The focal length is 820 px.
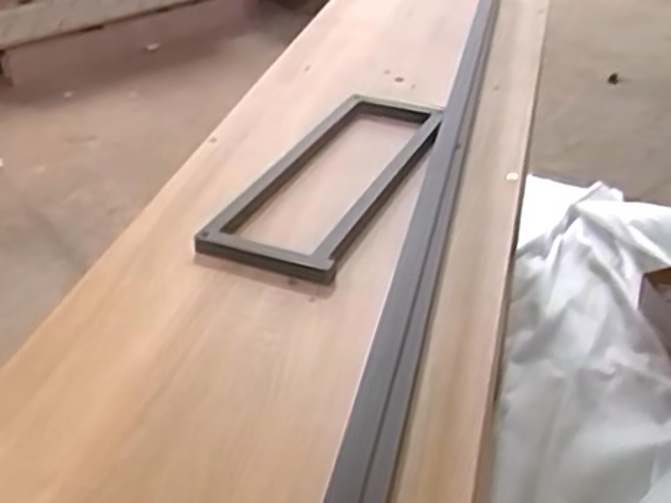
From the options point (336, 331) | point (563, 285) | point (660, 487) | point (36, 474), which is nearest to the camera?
point (36, 474)

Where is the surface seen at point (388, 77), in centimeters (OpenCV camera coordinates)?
(8.5, -28.0, 131.6)

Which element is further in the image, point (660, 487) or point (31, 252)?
point (31, 252)

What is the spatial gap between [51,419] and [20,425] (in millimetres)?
22

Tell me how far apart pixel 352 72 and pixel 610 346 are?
86.6 cm

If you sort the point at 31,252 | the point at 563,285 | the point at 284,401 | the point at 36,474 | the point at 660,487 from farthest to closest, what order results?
the point at 31,252, the point at 563,285, the point at 660,487, the point at 284,401, the point at 36,474

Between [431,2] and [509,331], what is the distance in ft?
2.392

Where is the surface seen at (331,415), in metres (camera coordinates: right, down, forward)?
(-0.003, 0.135, 0.680)

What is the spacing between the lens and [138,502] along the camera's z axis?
0.595 m

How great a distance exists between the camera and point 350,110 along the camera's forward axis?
3.804ft

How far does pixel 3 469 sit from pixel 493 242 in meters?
0.534

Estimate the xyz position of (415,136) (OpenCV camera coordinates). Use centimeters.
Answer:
(11.0, -15.7, 112.2)

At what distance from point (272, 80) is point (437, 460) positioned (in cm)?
82.9

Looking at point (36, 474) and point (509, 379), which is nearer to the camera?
point (36, 474)

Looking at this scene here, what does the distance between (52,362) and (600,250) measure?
171.1 cm

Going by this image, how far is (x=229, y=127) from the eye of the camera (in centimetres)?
112.9

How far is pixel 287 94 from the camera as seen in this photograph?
1.237 meters

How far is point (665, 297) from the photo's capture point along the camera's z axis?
1.772 meters

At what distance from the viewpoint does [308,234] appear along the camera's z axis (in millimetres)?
878

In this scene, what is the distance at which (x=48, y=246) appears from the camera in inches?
88.11

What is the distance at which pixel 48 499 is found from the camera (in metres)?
0.597

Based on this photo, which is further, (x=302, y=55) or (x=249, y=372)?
(x=302, y=55)

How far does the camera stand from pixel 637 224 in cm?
213.6
